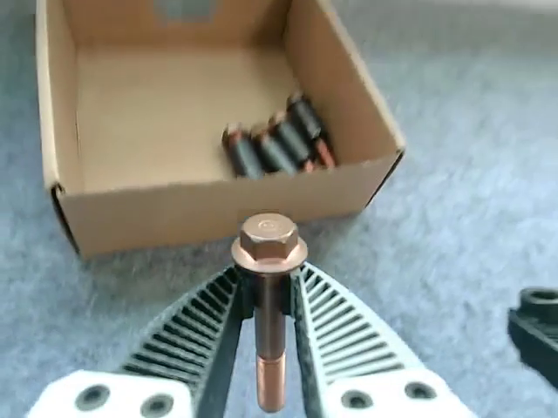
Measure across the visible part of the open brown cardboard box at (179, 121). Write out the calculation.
Real size ≈ 17.9 cm
Opposite edges: (40, 130), (387, 108)
Apparent size = √((387 − 40)² + (130 − 108)²) = 348 px
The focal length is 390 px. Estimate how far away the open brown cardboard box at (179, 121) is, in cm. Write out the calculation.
Depth = focal length × real size / apparent size = 390 × 17.9 / 348 = 20.1 cm
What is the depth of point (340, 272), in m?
0.24
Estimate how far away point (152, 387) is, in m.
0.07
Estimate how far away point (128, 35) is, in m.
0.29
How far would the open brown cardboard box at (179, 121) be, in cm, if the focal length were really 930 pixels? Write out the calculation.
Depth = focal length × real size / apparent size = 930 × 17.9 / 348 = 47.8 cm
